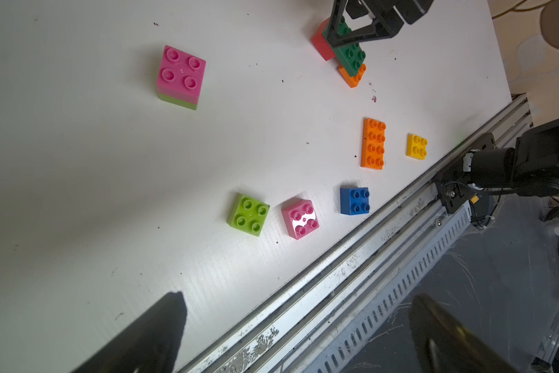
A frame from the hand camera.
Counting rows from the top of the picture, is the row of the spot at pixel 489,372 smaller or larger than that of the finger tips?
larger

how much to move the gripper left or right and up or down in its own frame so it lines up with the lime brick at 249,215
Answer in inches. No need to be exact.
left by 2 inches, then down by 2 inches

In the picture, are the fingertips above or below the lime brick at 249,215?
below

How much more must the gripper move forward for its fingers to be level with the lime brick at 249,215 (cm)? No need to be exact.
12 centimetres

